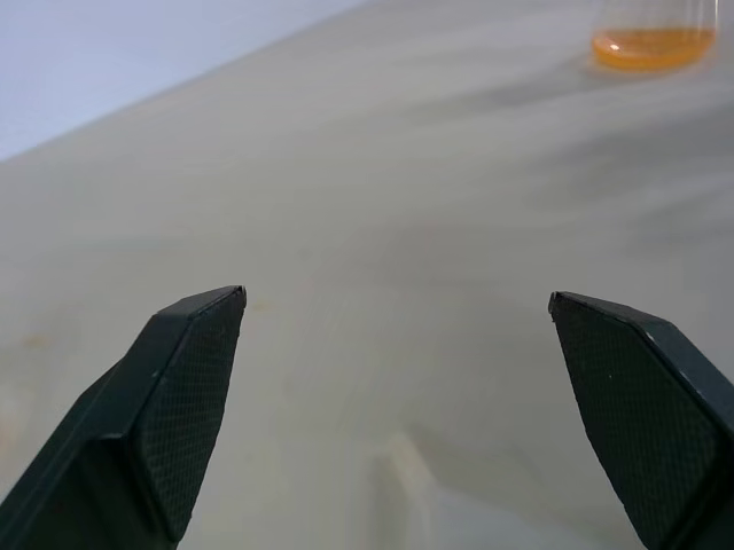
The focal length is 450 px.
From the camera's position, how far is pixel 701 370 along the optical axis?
0.064 metres

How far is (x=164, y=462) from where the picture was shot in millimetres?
63

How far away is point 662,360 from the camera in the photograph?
0.217 feet

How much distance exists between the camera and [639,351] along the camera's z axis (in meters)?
0.070

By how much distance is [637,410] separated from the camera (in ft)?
0.234

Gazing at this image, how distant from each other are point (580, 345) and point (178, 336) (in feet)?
0.247

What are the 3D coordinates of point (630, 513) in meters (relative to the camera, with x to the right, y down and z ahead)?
(0.043, 0.038, 0.072)

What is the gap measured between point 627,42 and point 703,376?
354mm

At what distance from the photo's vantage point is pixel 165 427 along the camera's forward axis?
6.3 cm

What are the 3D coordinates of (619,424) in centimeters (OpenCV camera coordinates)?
(4.3, 2.5, 7.6)

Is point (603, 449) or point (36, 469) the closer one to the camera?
point (36, 469)

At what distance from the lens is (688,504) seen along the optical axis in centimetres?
6.1

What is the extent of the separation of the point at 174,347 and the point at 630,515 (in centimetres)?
7.7

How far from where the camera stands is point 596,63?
0.341 metres

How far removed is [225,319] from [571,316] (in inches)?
2.81

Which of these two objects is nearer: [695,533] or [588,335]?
[695,533]
